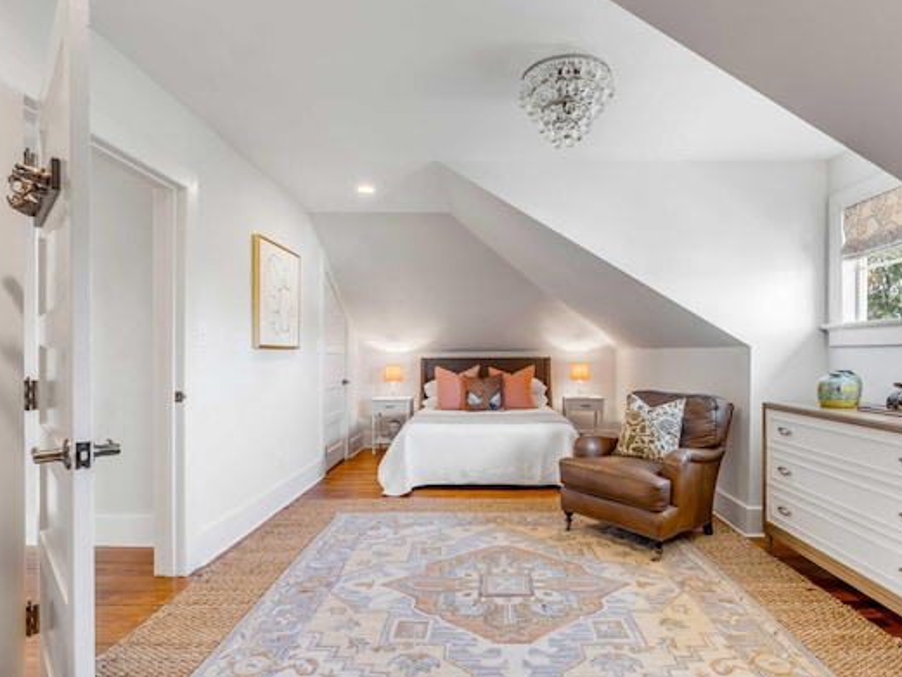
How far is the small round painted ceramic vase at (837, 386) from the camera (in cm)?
247.9
